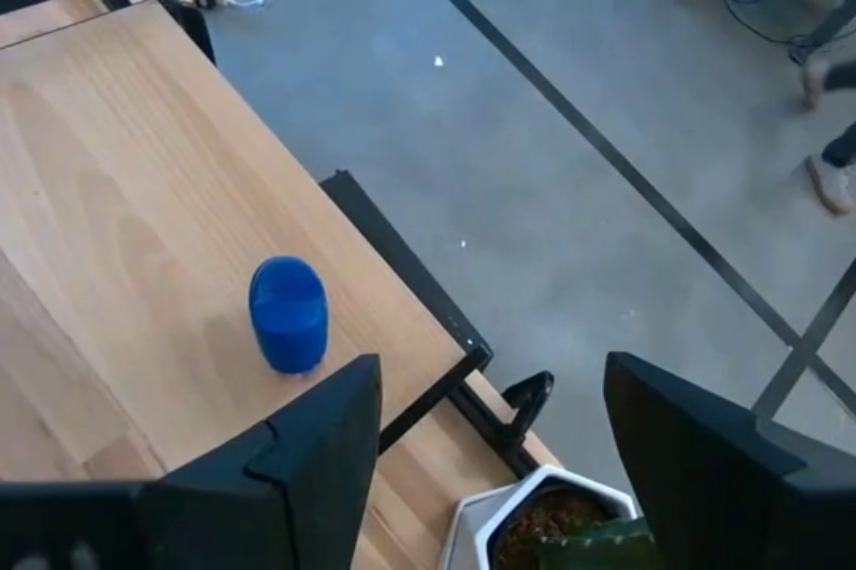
If you measured the blue bottle with a tape, what would you get along its longest side?
Options: 29 millimeters | 64 millimeters | 14 millimeters | 6 millimeters
64 millimeters
Tell me the width of the blue bottle in the real world.
Options: 158 millimeters | 39 millimeters | 79 millimeters
39 millimeters
